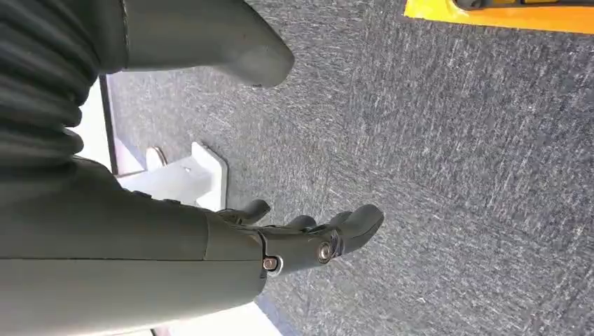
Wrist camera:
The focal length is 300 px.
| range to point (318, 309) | 100.6 centimetres |
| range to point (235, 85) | 108.4 centimetres |
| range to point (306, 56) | 79.2 centimetres |
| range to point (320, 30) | 73.9 centimetres |
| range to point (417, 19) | 56.7 centimetres |
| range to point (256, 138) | 104.2 centimetres |
